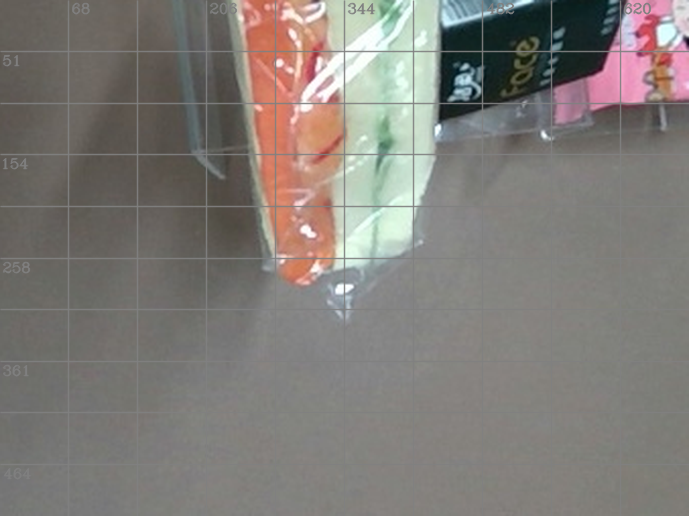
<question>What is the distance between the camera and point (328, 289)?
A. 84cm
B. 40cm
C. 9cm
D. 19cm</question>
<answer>B</answer>
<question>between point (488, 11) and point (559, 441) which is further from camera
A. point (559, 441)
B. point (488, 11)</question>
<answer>A</answer>
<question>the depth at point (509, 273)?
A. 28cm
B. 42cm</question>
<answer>B</answer>
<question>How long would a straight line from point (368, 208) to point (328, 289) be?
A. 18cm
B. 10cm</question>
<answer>A</answer>
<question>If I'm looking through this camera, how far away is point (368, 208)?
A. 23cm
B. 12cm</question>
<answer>A</answer>
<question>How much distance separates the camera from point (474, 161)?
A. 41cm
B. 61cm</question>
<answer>A</answer>
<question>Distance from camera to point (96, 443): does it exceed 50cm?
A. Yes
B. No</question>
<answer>B</answer>
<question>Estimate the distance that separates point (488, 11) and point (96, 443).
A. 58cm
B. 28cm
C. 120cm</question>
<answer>B</answer>
